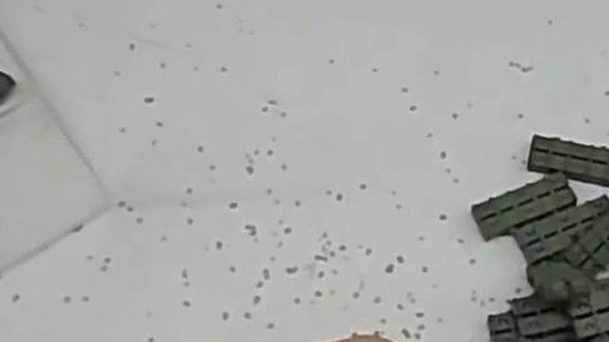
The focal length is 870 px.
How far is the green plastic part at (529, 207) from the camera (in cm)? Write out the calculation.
Opposite edges: (477, 225), (570, 186)
Actual span ~ 3.2 cm
Span in pixels = sqrt((570 - 477)**2 + (225 - 186)**2) = 101 px
Distance = focal length * actual span / span in pixels = 870 * 3.2 / 101 = 27.6 cm
